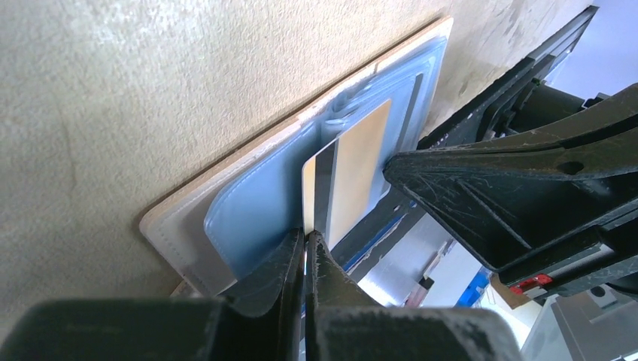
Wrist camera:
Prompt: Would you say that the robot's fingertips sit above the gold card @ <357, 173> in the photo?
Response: No.

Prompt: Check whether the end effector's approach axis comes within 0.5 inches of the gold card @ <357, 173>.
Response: No.

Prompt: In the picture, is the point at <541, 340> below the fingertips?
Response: Yes.

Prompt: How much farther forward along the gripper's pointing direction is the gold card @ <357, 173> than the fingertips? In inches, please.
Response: 1.1 inches.

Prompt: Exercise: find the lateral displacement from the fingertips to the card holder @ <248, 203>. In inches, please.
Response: 0.7 inches to the left.

